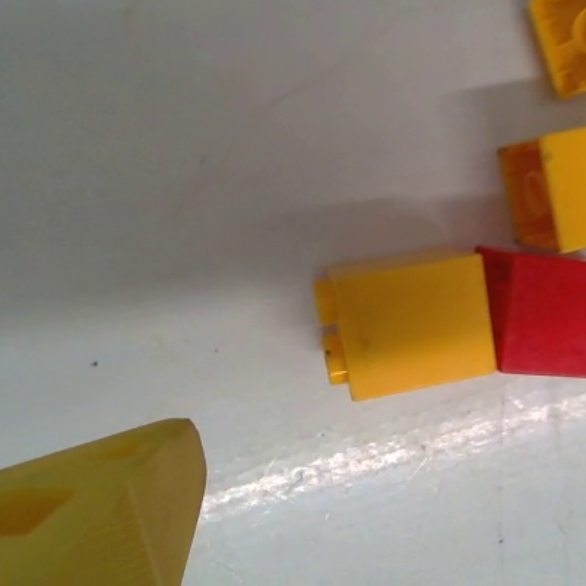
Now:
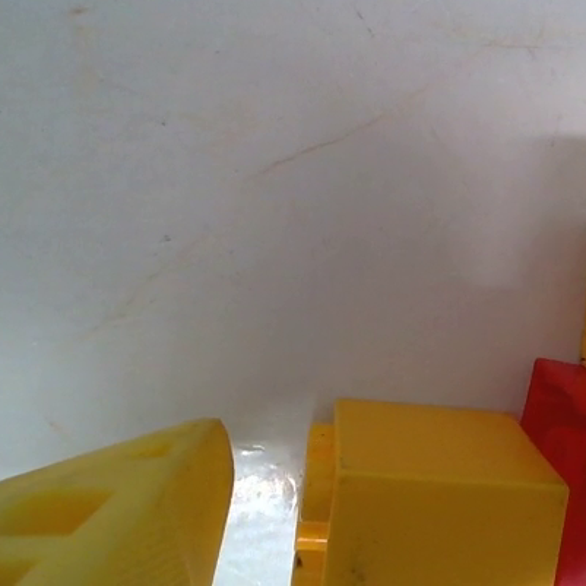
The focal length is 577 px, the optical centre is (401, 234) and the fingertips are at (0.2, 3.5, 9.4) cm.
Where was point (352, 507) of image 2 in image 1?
[350, 296]
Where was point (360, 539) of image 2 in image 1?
[360, 320]
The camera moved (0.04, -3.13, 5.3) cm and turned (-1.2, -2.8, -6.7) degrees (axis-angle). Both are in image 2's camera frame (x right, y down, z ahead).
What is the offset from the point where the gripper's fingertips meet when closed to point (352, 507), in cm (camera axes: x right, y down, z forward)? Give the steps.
Same point in image 1: (350, 296)
Lens distortion: small
With the camera's turn undone = (350, 296) rotated by (1.2, 2.8, 6.7) degrees = (372, 279)
Shift in y = 279 − 507 = -228 px
Pixels from centre = 279 − 234 = 45 px
Depth = (focal length × move down − pixels from centre × move ahead) / shift = (577 × (-3.13) − 45 × 5.3) / (-228) = (-1806.01 − 238.5) / (-228) = -2044.51 / (-228) = 9.0 cm
Right of the camera = (x − centre x) × depth / focal length = (352 − 401) × 9.0 / 577 = -0.8 cm
Down from the camera = (y − centre y) × depth / focal length = (507 − 234) × 9.0 / 577 = 4.3 cm
From the fingertips = (right, down, depth) − fingertips = (-0.8, 4.3, 9.0) − (0.2, 3.5, 9.4) = (-1.0, 0.8, -0.4) cm
Is that point where the fingertips would close? yes
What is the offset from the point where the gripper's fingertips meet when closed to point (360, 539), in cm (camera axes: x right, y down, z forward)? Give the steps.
Same point in image 1: (360, 320)
Lens distortion: small
With the camera's turn undone = (360, 320) rotated by (1.2, 2.8, 6.7) degrees = (379, 304)
Shift in y = 304 − 539 = -235 px
Pixels from centre = 304 − 234 = 70 px
Depth = (focal length × move down − pixels from centre × move ahead) / shift = (577 × (-3.13) − 70 × 5.3) / (-235) = (-1806.01 − 371) / (-235) = -2177.01 / (-235) = 9.3 cm
Right of the camera = (x − centre x) × depth / focal length = (360 − 401) × 9.3 / 577 = -0.7 cm
Down from the camera = (y − centre y) × depth / focal length = (539 − 234) × 9.3 / 577 = 4.9 cm
From the fingertips = (right, down, depth) − fingertips = (-0.7, 4.9, 9.3) − (0.2, 3.5, 9.4) = (-0.9, 1.4, -0.1) cm
Is that point where the fingertips would close? maybe
